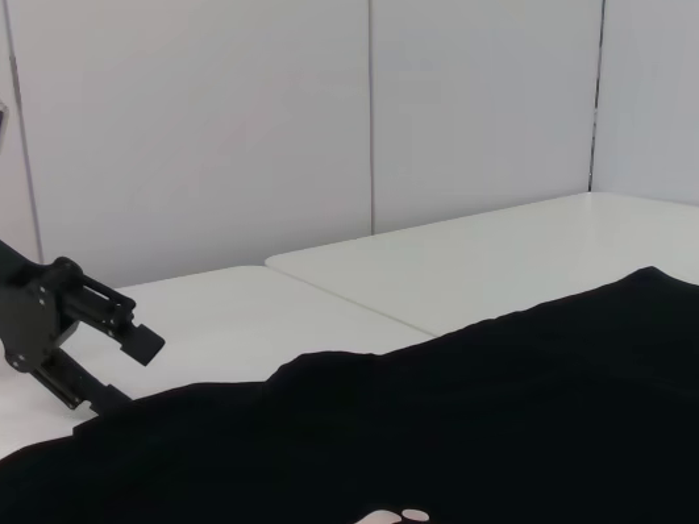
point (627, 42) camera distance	109 cm.
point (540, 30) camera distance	105 cm.
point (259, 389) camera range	53 cm.
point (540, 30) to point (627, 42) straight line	13 cm.
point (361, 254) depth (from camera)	89 cm.
